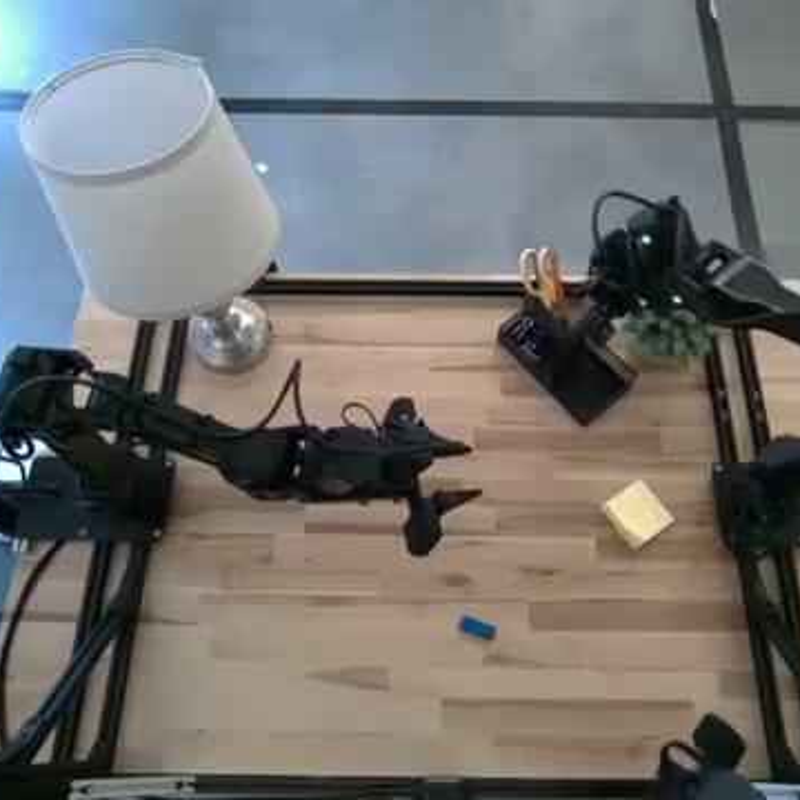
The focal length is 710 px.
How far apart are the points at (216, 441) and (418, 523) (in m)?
0.237
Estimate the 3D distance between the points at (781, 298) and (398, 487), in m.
0.464
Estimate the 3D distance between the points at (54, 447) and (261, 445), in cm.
22.6
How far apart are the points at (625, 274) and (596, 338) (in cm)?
8.9
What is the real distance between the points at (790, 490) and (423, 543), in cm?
47.6
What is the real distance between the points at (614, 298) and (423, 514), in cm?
39.3
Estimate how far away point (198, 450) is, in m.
0.730
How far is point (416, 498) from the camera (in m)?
0.831
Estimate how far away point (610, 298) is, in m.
0.953
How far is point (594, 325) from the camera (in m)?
0.919
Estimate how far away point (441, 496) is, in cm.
81.5
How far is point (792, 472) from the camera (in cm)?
88.4
